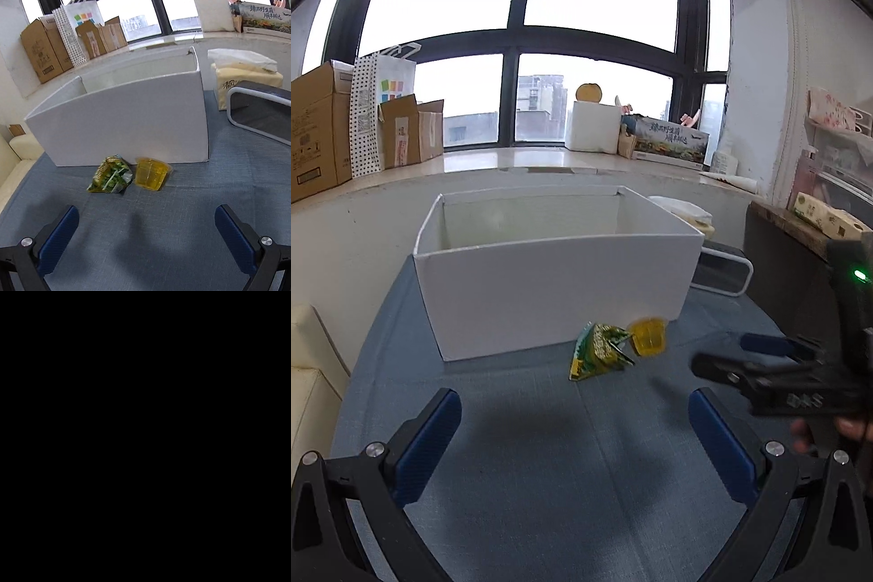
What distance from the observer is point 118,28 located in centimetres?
75.0

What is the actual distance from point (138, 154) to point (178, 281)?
6.38 inches

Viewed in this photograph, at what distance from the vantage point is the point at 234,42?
32.5 centimetres

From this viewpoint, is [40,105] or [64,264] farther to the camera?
[40,105]

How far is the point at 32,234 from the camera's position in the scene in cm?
18.1

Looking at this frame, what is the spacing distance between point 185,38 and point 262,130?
0.337 meters

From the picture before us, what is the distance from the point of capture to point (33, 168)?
324mm

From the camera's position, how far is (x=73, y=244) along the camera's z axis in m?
0.159

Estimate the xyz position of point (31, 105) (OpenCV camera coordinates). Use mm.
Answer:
(-628, -236, 741)

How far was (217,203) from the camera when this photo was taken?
15.6 cm

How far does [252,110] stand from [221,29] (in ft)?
2.070

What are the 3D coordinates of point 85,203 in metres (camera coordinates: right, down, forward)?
(-0.082, 0.079, 0.206)

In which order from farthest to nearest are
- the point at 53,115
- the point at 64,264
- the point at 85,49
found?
the point at 85,49, the point at 53,115, the point at 64,264

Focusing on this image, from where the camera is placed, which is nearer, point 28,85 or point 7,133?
point 28,85

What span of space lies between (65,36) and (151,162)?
0.900 metres

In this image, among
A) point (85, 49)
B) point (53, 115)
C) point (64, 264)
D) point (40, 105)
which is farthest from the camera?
point (85, 49)

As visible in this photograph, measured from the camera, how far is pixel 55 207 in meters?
0.214

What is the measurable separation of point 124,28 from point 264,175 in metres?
1.105

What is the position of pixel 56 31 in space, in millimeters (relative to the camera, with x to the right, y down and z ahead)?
(-471, -627, 635)

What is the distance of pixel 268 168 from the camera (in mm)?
165

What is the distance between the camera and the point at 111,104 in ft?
0.581

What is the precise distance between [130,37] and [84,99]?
98.0 cm

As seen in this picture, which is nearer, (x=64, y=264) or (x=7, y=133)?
(x=64, y=264)
